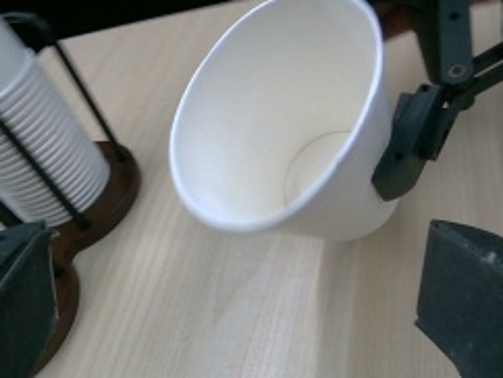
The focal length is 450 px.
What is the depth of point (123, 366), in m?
0.24
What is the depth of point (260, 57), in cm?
19.2
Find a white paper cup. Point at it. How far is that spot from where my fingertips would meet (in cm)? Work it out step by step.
Where the fingertips would meet: at (240, 240), depth: about 11.4 cm
White paper cup: at (283, 127), depth: about 20.4 cm
Ahead = object depth - fingertip depth = 20.4 - 11.4 = 9.0 cm
Right of the fingertips: about 2.7 cm
Down from the fingertips: about -4.5 cm
Distance = sqrt(ahead^2 + right^2 + down^2) = sqrt(9.0^2 + 2.7^2 + (-4.5)^2) = 10.4 cm
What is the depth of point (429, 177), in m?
0.25
